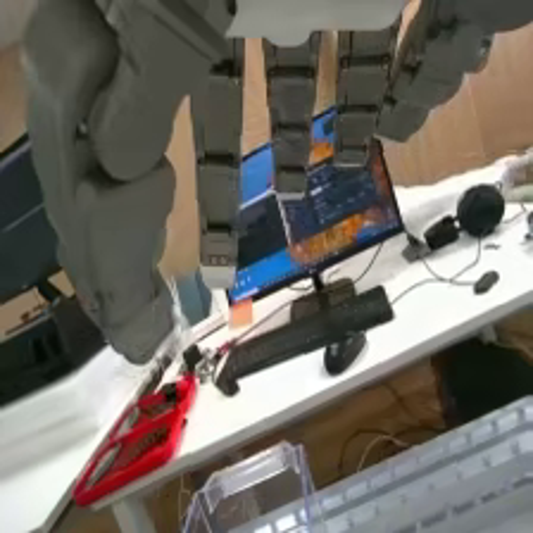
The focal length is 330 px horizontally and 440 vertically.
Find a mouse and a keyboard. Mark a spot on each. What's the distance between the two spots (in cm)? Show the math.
Mouse: at (339, 358), depth ≈ 63.2 cm
Keyboard: at (329, 324), depth ≈ 80.1 cm
Difference across the image ≈ 2.8 cm
Depth difference = 80.1 - 63.2 = 16.9 cm
Distance = sqrt(difference across the image^2 + depth difference^2) = sqrt(2.8^2 + 16.9^2) = 17.1 cm
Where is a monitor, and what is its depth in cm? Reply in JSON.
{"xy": [343, 212], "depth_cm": 94.7}
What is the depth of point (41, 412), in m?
0.898
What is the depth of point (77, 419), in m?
0.910
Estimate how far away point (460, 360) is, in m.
0.955
